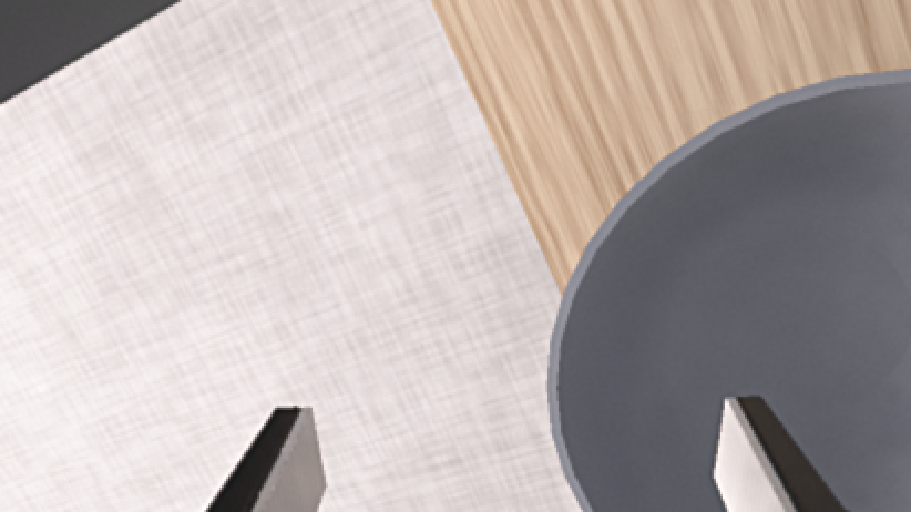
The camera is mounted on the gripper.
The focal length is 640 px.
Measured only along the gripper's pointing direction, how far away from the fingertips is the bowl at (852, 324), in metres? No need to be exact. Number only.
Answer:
0.12
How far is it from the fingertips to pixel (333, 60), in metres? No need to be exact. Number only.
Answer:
0.19
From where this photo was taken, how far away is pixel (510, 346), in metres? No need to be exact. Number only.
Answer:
0.25
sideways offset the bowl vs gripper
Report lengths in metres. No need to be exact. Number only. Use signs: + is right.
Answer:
0.12
